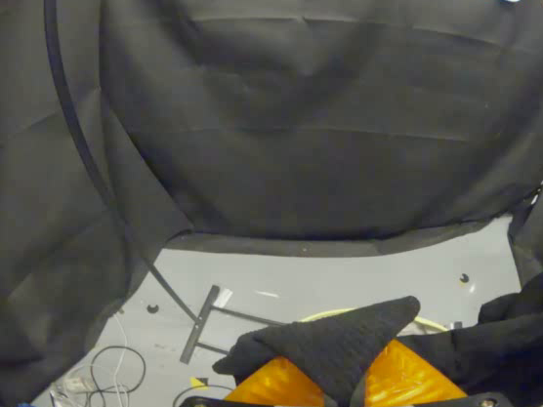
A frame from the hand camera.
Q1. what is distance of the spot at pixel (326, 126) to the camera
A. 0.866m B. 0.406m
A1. A.

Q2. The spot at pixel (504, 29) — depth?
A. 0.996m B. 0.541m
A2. B.

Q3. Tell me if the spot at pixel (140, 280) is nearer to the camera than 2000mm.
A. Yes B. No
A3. A.

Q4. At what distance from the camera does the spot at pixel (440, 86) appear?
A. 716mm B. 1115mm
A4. A.

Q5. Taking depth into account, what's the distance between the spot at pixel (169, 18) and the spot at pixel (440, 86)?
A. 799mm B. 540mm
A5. A.

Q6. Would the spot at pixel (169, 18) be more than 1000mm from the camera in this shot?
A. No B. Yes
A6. A.

